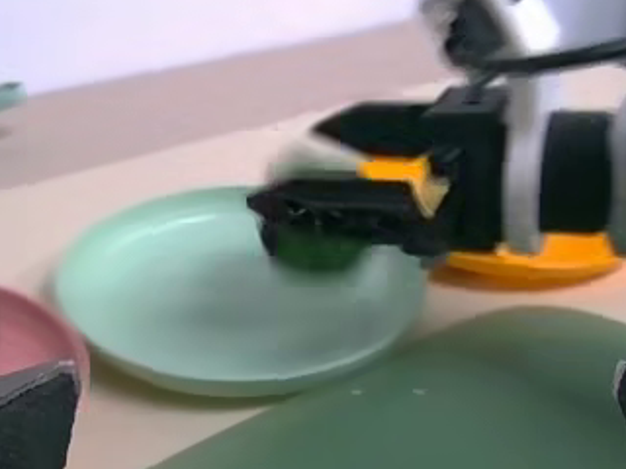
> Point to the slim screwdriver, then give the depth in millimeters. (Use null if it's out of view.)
null
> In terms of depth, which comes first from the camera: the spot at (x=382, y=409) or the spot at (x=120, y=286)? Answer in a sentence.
In the depth comparison of the spot at (x=382, y=409) and the spot at (x=120, y=286), the closer one is the spot at (x=382, y=409).
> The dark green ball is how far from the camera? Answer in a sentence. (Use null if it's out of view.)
The dark green ball is at a depth of 341 millimetres.
